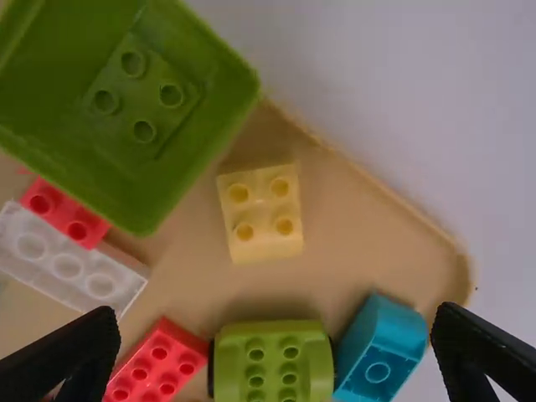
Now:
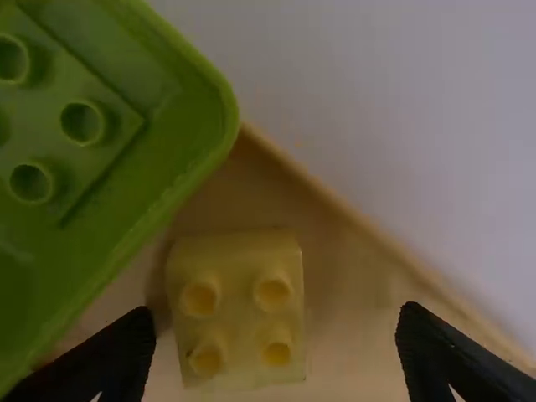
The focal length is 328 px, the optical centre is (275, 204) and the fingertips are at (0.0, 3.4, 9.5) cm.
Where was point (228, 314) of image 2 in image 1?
[256, 206]
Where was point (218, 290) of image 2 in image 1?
[249, 188]
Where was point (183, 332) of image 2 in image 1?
[230, 215]
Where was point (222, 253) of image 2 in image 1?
[250, 170]
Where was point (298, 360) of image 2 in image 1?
[299, 232]
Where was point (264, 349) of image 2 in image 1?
[276, 223]
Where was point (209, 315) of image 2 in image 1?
[244, 203]
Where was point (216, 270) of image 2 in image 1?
[248, 179]
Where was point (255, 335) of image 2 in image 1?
[271, 215]
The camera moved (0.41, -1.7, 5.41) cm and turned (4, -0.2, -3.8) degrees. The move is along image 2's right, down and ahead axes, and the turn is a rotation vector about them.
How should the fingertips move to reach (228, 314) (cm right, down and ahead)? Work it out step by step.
In image 1: (256, 206)
Lens distortion: small
Corrected for the turn = (256, 206) rotated by (-4, 0.2, 3.8) degrees = (256, 228)
Shift in y = 228 - 314 = -86 px
Pixels from centre = 228 - 204 = 24 px
Depth = (focal length * move down - pixels from centre * move ahead) / shift = (328 * (-1.7) - 24 * 5.41) / (-86) = (-557.6 - 129.84) / (-86) = -687.44 / (-86) = 8.0 cm
Right of the camera = (x - centre x) * depth / focal length = (228 - 275) * 8.0 / 328 = -1.1 cm
Down from the camera = (y - centre y) * depth / focal length = (314 - 204) * 8.0 / 328 = 2.7 cm
From the fingertips = (right, down, depth) - fingertips = (-1.1, 2.7, 8.0) - (0.0, 3.4, 9.5) = (-1.1, -0.7, -1.5) cm
Between the fingers? maybe
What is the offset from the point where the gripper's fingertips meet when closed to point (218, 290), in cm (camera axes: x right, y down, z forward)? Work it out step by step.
In image 1: (249, 188)
Lens distortion: small
Corrected for the turn = (249, 188) rotated by (-4, 0.2, 3.8) degrees = (251, 209)
Shift in y = 209 - 290 = -81 px
Pixels from centre = 209 - 204 = 5 px
Depth = (focal length * move down - pixels from centre * move ahead) / shift = (328 * (-1.7) - 5 * 5.41) / (-81) = (-557.6 - 27.05) / (-81) = -584.65 / (-81) = 7.2 cm
Right of the camera = (x - centre x) * depth / focal length = (218 - 275) * 7.2 / 328 = -1.3 cm
Down from the camera = (y - centre y) * depth / focal length = (290 - 204) * 7.2 / 328 = 1.9 cm
From the fingertips = (right, down, depth) - fingertips = (-1.3, 1.9, 7.2) - (0.0, 3.4, 9.5) = (-1.3, -1.5, -2.3) cm
Between the fingers? no
